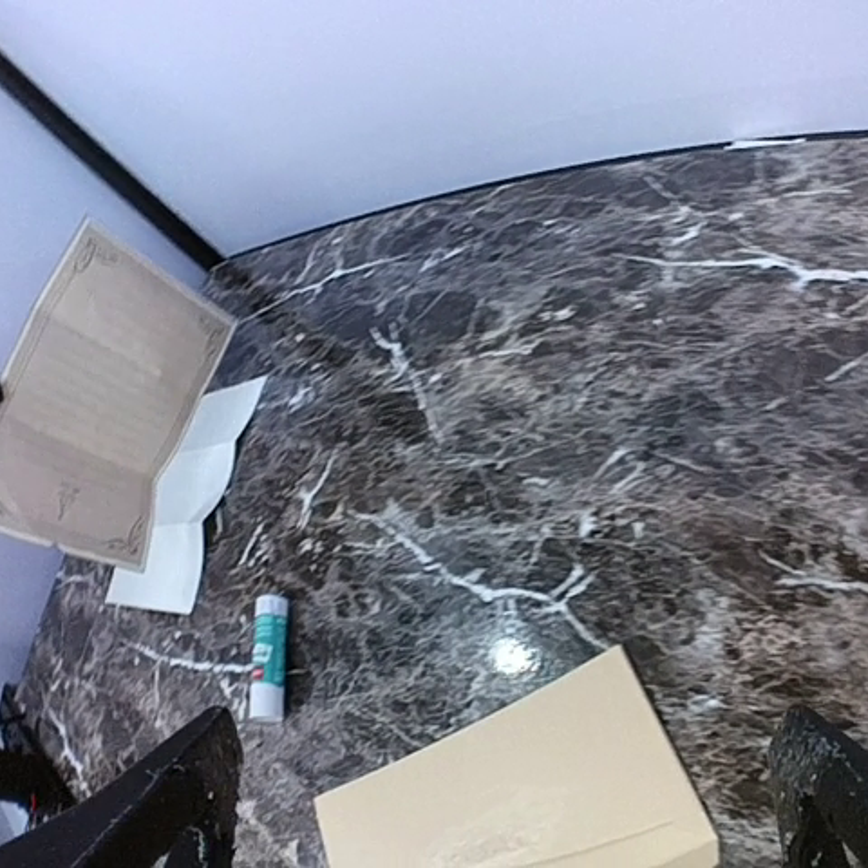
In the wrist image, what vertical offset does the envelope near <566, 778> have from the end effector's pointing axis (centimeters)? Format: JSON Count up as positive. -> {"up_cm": -18.4}
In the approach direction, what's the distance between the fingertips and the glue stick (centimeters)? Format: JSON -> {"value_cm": 22.3}
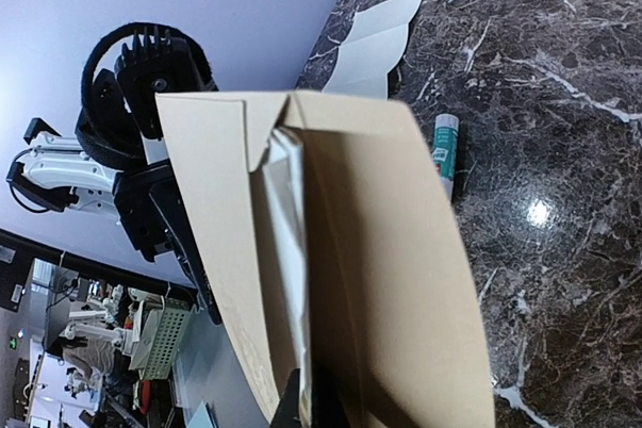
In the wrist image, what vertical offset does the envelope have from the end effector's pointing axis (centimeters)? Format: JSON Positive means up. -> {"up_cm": 3.4}
